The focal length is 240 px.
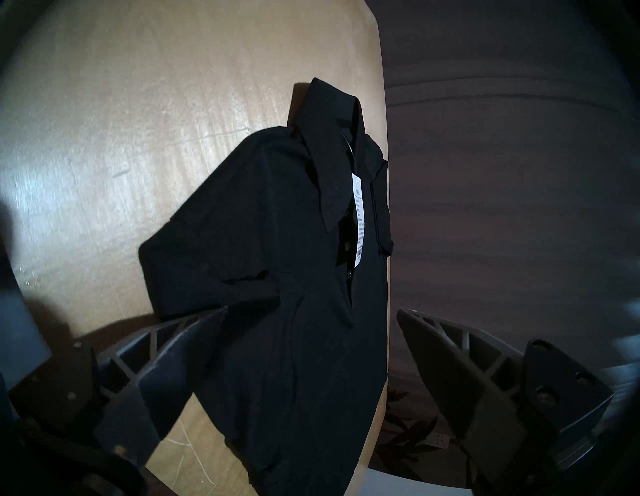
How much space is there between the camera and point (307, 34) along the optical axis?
0.200m

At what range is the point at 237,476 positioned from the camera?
154mm

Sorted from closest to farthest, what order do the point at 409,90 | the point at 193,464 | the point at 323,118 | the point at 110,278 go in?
the point at 110,278 < the point at 193,464 < the point at 323,118 < the point at 409,90

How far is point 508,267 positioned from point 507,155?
0.469m

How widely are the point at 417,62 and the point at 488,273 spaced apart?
3.074ft

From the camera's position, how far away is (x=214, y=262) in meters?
0.127

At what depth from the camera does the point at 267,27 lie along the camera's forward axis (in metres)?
0.153

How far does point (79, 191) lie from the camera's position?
7.3 cm

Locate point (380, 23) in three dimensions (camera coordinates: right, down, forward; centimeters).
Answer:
(26.5, -91.2, 84.5)

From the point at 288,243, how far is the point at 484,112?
1050 mm

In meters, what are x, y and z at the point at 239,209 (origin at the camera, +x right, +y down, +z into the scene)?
(-0.045, -0.022, 0.142)

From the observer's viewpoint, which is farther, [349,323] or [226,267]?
[349,323]

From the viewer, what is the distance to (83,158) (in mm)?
73

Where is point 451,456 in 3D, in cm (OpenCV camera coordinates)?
(74.1, 114.9, 108.0)

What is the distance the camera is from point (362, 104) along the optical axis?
1.158 ft

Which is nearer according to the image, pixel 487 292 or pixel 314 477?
pixel 314 477

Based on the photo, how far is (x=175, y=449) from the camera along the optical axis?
11.0cm

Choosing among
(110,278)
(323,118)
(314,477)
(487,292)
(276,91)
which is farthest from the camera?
(487,292)

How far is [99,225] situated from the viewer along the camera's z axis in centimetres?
8.1

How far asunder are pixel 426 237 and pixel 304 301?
102.3 centimetres

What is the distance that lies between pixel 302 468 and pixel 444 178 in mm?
1072

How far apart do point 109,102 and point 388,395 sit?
5.404 feet

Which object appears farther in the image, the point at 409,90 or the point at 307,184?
the point at 409,90
